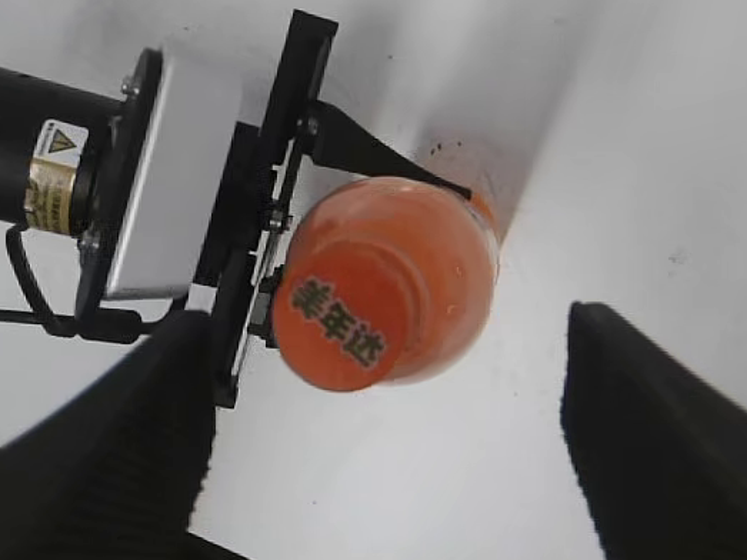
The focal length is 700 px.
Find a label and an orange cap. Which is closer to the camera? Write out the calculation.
Label: at (62, 140), depth ~ 24.9 cm
Orange cap: at (344, 305), depth ~ 14.1 cm
Depths: 14.1 < 24.9
Closer to the camera: orange cap
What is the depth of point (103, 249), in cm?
19.3
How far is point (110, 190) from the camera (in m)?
0.195
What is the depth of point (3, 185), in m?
0.248
